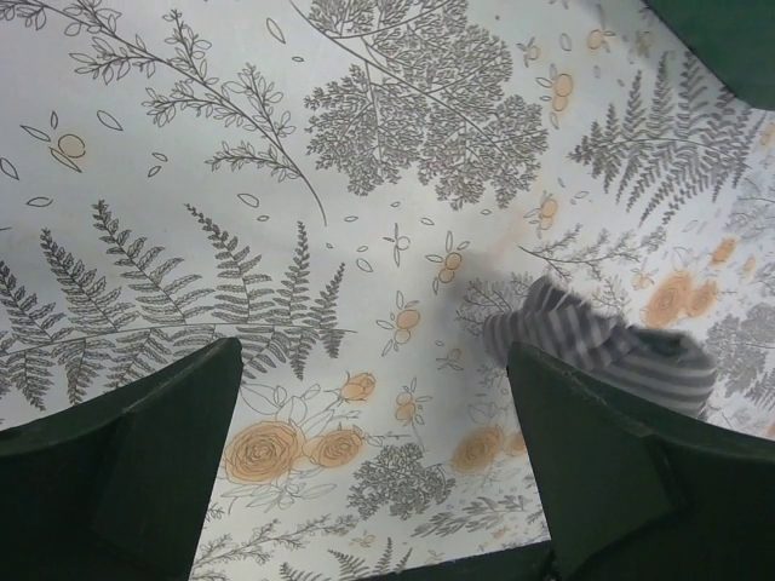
Operator: Please report the distance between the fingertips and the cloth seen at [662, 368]. In inches, please. Roughly is fine.
Robot: 4
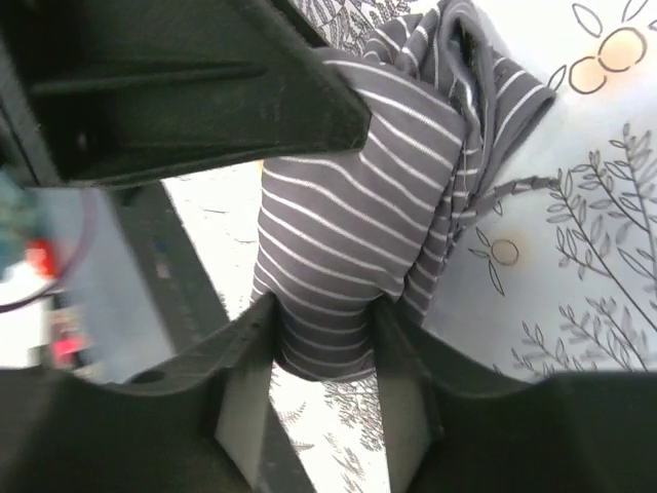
Operator: Please report the distance between the fingertips and the cloth seen at [361, 226]. In inches, please. Roughly is fine.
Robot: 2
